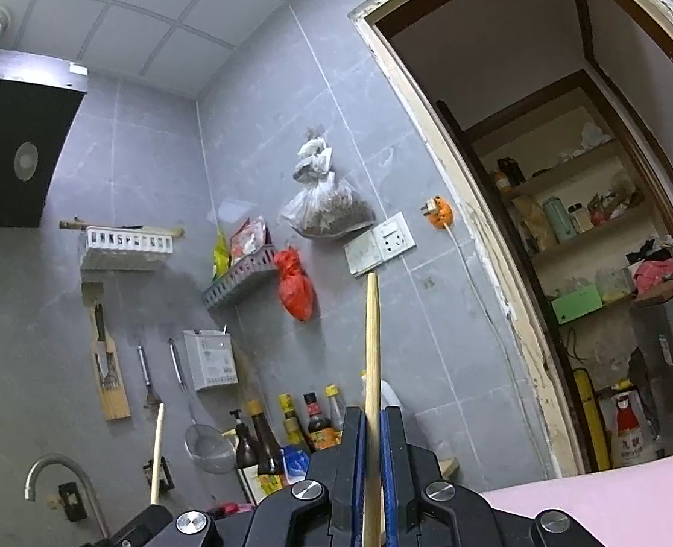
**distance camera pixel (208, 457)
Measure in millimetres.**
around 798 mm

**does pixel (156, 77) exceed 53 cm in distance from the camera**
yes

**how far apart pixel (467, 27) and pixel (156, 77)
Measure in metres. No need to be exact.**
around 1.38 m

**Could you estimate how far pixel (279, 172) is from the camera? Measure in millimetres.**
around 1070 mm

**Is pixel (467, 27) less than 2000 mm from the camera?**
yes

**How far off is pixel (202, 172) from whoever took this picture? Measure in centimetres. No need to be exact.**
around 131 cm

